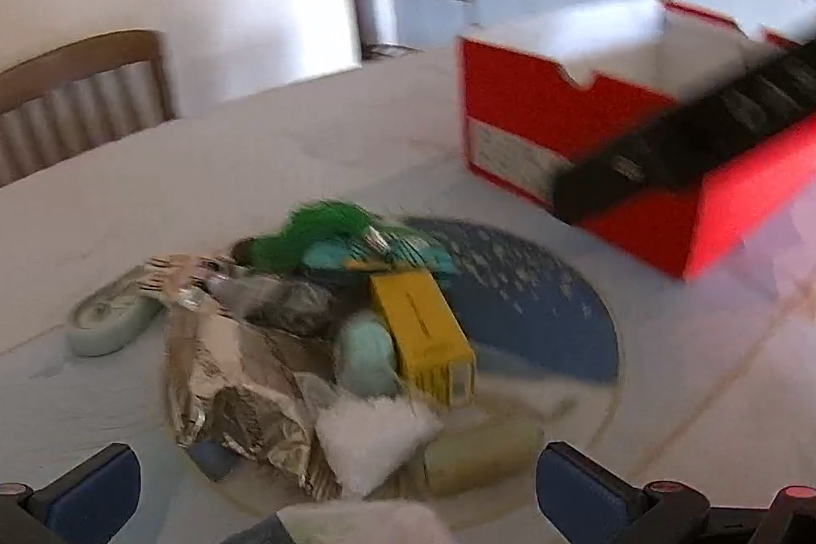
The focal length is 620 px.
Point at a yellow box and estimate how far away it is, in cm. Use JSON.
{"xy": [436, 356], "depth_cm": 26.9}
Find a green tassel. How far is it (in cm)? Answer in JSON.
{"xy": [316, 222], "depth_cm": 33.5}
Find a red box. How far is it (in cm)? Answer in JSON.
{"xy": [555, 83], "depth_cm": 35.5}
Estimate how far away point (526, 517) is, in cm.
23.0
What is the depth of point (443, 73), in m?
0.67
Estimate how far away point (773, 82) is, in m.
0.10
